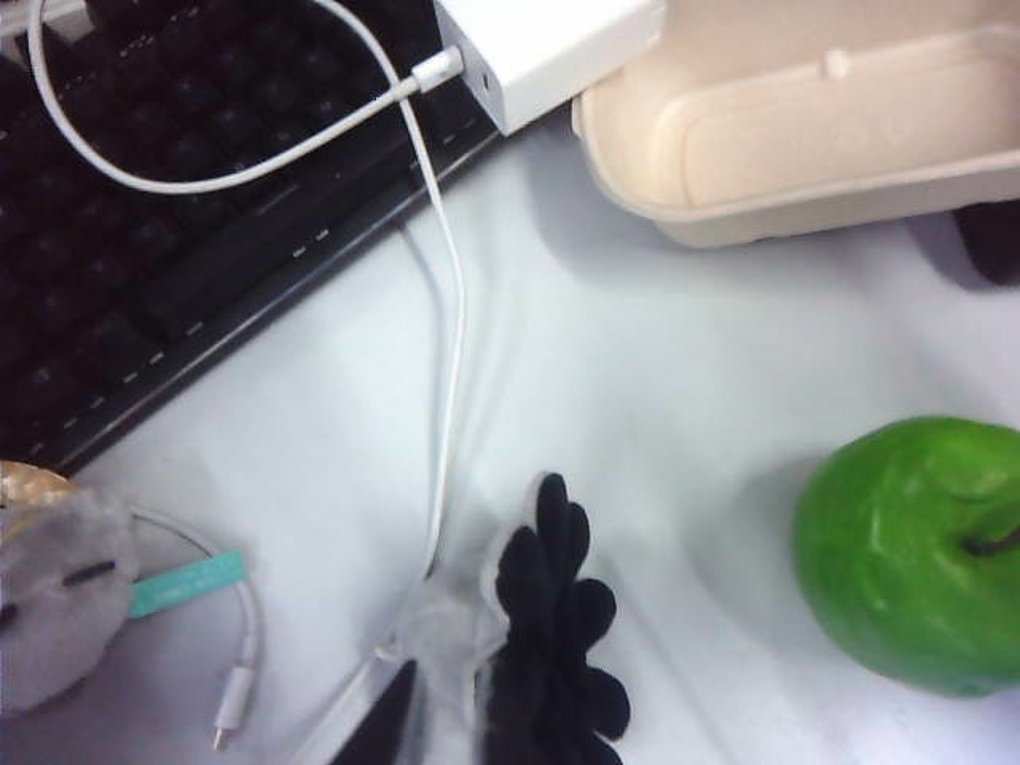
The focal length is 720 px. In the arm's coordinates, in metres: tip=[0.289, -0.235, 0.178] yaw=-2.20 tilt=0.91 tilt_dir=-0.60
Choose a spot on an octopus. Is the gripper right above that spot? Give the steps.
Octopus: pixel (550, 654)
Going straight down, the gripper lands at: (505, 685)
Gap right in the picture ≈ 0.014 m
Gap up in the picture ≈ 0.008 m
Picture right, in the arm's axes = (cos(yaw), sin(yaw)) = (cos(-2.20), sin(-2.20)) = (-0.589, -0.808)
Picture up, in the arm's axes = (-sin(yaw), cos(yaw)) = (0.808, -0.589)
Move = gap right × picture right + gap up × picture up = 0.014 × (-0.589, -0.808) + 0.008 × (0.808, -0.589) = (-0.002, -0.016) m
New position = tip + move = (0.289, -0.235) + (-0.002, -0.016) = (0.287, -0.251) m
Length of the move = √((-0.002)² + (-0.016)²) = 0.016 m
Lined up (within 0.02 m)? 0.016 < 0.02, so yes
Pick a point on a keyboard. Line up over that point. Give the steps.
Keyboard: pixel (160, 255)
Going straight down, the gripper lands at: (505, 685)
Gap right in the picture ≈ -0.118 m
Gap up in the picture ≈ 0.129 m
Picture right, in the arm's axes = (cos(yaw), sin(yaw)) = (cos(-2.20), sin(-2.20)) = (-0.589, -0.808)
Picture up, in the arm's axes = (-sin(yaw), cos(yaw)) = (0.808, -0.589)
Move = gap right × picture right + gap up × picture up = -0.118 × (-0.589, -0.808) + 0.129 × (0.808, -0.589) = (0.174, 0.019) m
New position = tip + move = (0.289, -0.235) + (0.174, 0.019) = (0.463, -0.216) m
Length of the move = √(0.174² + 0.019²) = 0.175 m
Lined up to begin with (within 0.02 m)? 0.175 ≥ 0.02, so no
